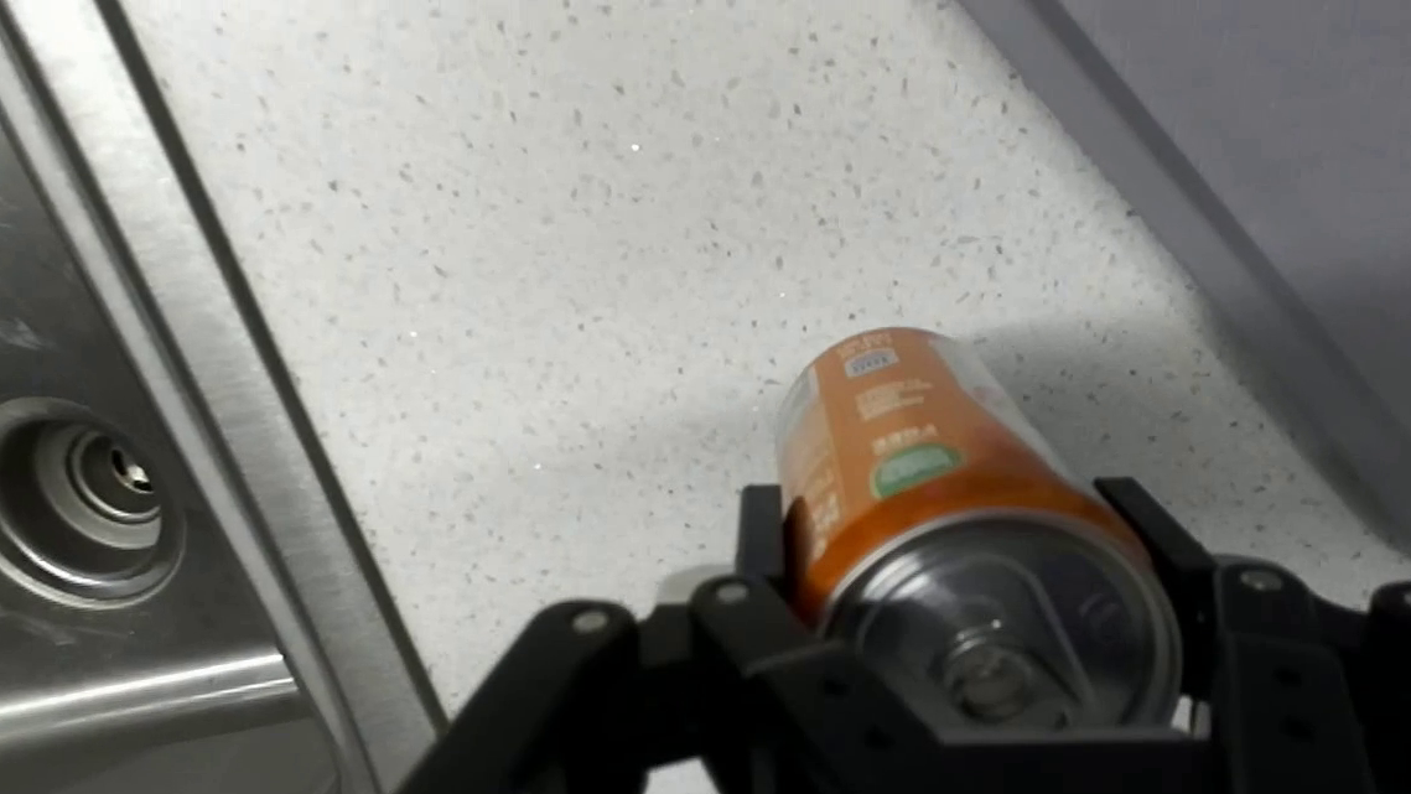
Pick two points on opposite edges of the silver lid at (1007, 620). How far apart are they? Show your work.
Actual span ≈ 5.1 cm
Endpoints: (829, 618), (1176, 622)
Apparent span = √((1176 - 829)² + (622 - 618)²) = 347 px
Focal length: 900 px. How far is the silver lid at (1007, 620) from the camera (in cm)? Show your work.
Distance = focal length · actual span / apparent span = 900 · 5.1 / 347 = 13.2 cm
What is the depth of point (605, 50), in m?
0.246
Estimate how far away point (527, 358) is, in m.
0.279
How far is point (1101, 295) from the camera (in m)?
0.266
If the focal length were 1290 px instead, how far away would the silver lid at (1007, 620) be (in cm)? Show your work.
Distance = focal length · actual span / apparent span = 1290 · 5.1 / 347 = 19.0 cm
